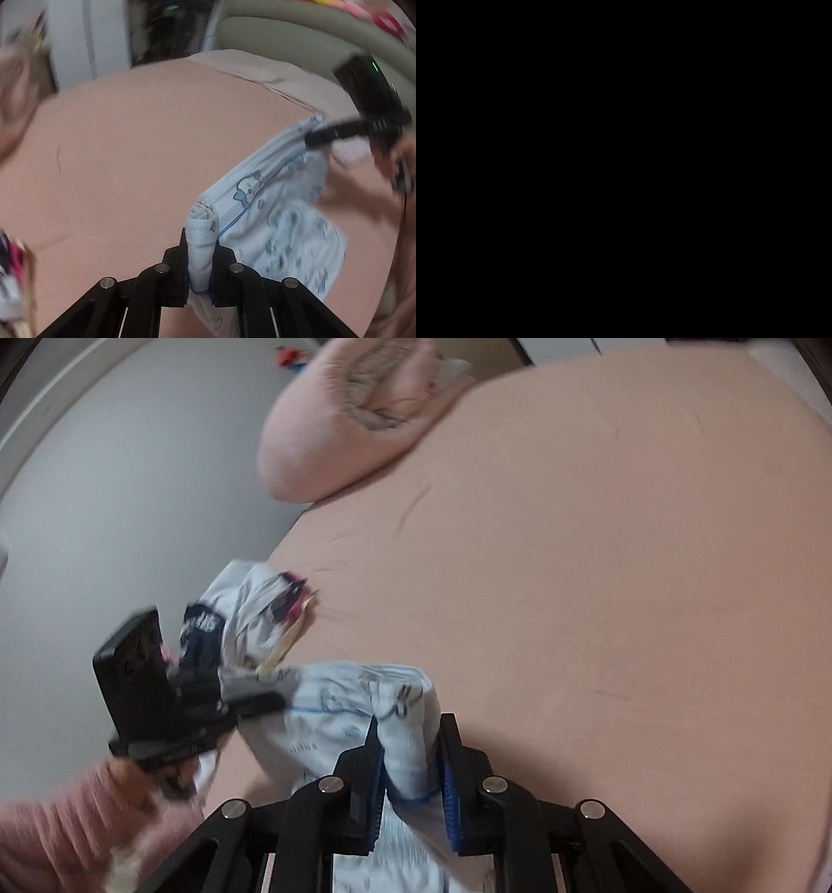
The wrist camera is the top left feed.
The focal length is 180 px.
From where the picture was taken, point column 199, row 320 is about 13 centimeters away.
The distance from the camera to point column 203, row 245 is 8 centimeters.
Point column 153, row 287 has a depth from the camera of 6 centimeters.
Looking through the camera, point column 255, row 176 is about 15 centimeters away.
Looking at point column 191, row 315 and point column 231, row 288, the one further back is point column 191, row 315.
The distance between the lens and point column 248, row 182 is 15 centimeters.
